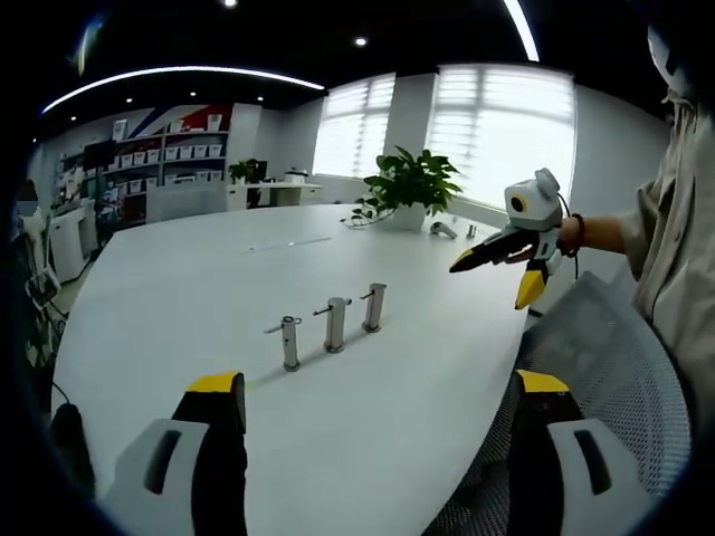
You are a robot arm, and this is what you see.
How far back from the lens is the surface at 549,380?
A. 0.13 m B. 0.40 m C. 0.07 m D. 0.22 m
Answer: C.
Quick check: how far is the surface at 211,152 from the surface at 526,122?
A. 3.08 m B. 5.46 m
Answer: B.
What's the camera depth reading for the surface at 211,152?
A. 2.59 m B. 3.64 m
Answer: B.
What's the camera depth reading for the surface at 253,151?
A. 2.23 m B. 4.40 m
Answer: B.
